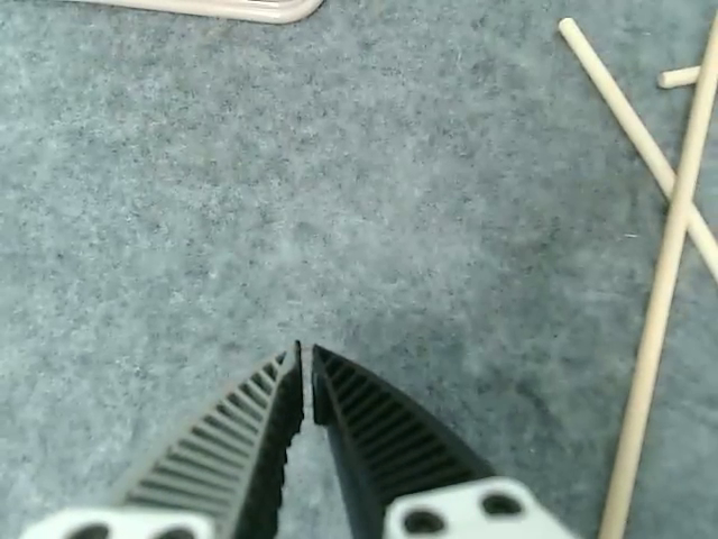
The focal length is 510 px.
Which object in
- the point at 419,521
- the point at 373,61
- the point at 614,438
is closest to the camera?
the point at 419,521

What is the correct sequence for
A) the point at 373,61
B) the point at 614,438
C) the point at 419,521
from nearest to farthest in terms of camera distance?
the point at 419,521
the point at 614,438
the point at 373,61

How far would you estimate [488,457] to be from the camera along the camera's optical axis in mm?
160

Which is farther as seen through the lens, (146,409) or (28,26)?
(28,26)

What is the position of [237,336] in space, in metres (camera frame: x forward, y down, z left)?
(0.173, 0.023, 0.041)

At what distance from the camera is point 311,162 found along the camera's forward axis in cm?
18.9

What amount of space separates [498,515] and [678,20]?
207mm

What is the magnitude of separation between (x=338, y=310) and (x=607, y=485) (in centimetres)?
10.0

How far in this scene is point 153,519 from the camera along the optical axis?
0.07m

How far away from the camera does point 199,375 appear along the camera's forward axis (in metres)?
0.17

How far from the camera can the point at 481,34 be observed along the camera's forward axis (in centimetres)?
19.9

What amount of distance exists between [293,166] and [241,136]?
0.02 meters

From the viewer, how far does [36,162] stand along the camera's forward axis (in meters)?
0.20

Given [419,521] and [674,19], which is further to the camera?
[674,19]

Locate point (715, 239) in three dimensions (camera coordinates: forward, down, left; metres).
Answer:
(0.173, -0.010, -0.122)

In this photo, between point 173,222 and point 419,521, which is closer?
point 419,521

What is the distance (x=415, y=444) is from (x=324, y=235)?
0.336 feet

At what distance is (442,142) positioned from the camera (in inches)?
7.40

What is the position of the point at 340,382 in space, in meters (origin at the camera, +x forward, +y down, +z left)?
(0.113, 0.025, 0.004)

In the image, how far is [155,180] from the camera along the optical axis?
19.1 centimetres

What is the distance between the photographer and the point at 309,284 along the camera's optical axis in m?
0.18

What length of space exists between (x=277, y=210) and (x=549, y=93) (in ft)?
0.36
